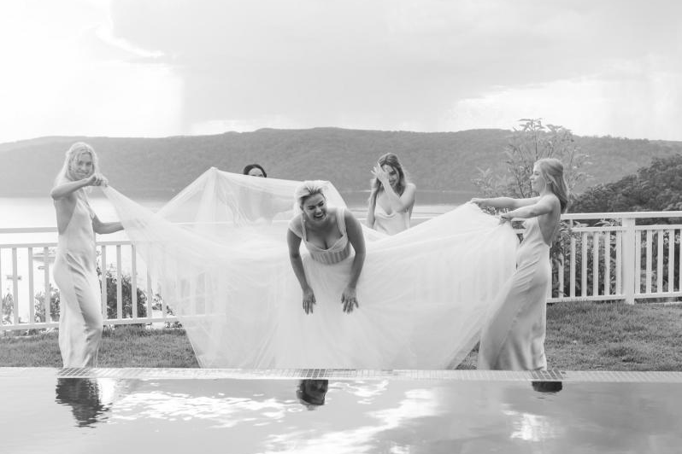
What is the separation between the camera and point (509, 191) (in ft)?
30.5

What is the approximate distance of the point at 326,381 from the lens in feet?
9.02

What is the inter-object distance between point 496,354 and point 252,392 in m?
2.43

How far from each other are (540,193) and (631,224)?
414 cm

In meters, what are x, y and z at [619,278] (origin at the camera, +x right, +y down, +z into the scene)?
(2.76, 0.51, 8.27)

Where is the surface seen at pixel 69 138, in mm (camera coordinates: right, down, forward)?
(-5471, -1784, 16711)

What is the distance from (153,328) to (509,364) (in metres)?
3.55

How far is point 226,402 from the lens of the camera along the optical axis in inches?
99.3

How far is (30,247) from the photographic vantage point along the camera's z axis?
275 inches

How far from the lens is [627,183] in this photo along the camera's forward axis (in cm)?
2091

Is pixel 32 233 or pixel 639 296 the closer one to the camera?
pixel 32 233

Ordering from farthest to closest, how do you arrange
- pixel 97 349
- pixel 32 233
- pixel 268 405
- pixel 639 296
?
pixel 639 296 → pixel 32 233 → pixel 97 349 → pixel 268 405

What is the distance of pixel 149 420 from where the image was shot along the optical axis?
2.35 m

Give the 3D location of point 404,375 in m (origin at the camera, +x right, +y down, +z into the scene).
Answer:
(0.22, 0.50, 2.82)

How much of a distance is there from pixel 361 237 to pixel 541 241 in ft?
3.26

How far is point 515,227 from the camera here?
359 inches

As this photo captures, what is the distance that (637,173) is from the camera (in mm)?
20726

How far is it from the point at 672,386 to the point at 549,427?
0.69m

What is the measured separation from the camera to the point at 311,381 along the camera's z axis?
2738 millimetres

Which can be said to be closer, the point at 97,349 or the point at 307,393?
the point at 307,393

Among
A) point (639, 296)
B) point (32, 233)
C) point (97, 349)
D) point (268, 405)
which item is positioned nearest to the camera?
point (268, 405)

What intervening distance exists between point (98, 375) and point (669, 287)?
686 cm
